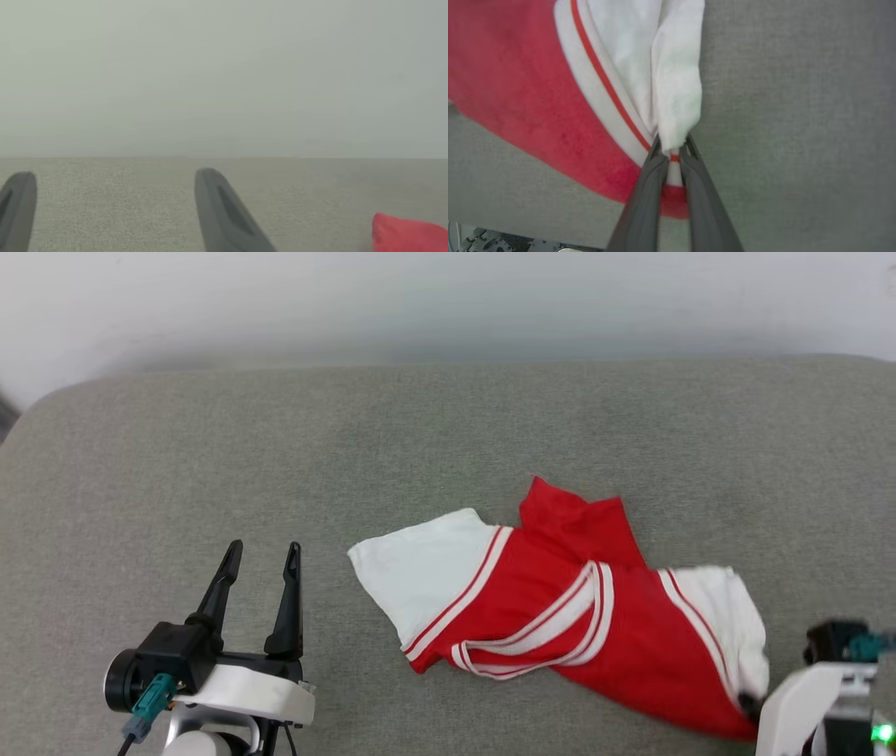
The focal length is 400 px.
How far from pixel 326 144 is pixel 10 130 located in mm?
544

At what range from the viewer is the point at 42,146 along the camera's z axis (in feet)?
1.924

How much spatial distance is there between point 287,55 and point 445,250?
0.425m

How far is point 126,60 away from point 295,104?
0.973 feet

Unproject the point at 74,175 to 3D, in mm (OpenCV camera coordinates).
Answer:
(-154, 51, 392)

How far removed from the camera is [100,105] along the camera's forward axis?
1.954 feet

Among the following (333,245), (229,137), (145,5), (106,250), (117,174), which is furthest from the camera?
(229,137)

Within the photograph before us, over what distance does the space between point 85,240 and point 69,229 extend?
0.066 feet

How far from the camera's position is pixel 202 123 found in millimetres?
667

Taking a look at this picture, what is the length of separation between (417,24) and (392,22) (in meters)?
0.047

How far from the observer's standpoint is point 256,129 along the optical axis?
70.7cm

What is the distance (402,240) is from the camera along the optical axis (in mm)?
312

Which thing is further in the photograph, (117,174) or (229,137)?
(229,137)

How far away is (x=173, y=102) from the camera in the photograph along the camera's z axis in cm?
63.5

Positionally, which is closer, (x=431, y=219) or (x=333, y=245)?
(x=333, y=245)

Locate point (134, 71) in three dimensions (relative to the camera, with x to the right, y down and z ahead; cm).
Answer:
(-13.5, -8.4, 59.4)

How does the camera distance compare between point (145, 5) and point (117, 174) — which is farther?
point (145, 5)

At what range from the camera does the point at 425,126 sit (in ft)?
2.720

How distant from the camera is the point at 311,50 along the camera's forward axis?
0.684m

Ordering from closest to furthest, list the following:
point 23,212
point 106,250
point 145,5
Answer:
point 23,212 → point 106,250 → point 145,5

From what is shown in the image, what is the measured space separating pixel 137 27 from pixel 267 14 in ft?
0.640

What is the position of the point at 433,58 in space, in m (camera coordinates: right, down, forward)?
(0.348, -0.113, 0.771)

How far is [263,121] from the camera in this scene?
70.5cm
